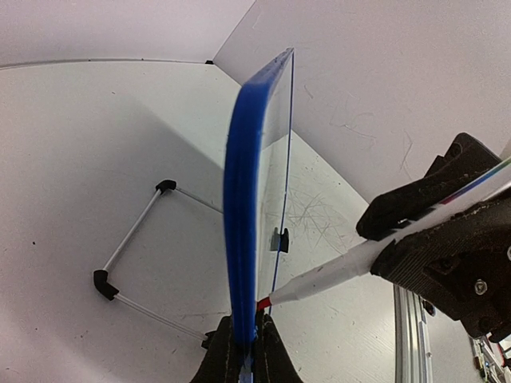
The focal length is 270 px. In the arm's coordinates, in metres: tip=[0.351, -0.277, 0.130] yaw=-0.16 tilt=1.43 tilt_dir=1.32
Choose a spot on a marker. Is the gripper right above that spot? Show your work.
Marker: at (354, 263)
Spot straight below the gripper: (249, 324)
Offset right in the picture ≈ 0.009 m
Offset up in the picture ≈ 0.003 m
Picture right, in the arm's axes = (cos(yaw), sin(yaw)) = (cos(-0.16), sin(-0.16)) = (0.987, -0.159)
Picture up, in the arm's axes = (-sin(yaw), cos(yaw)) = (0.159, 0.987)
Move = offset right × picture right + offset up × picture up = 0.009 × (0.987, -0.159) + 0.003 × (0.159, 0.987) = (0.009, 0.002) m
Target = tip + move = (0.351, -0.277) + (0.009, 0.002) = (0.360, -0.275) m
Length of the move = √(0.009² + 0.002²) = 0.009 m
Lined up (within 0.02 m)? 0.009 < 0.02, so yes
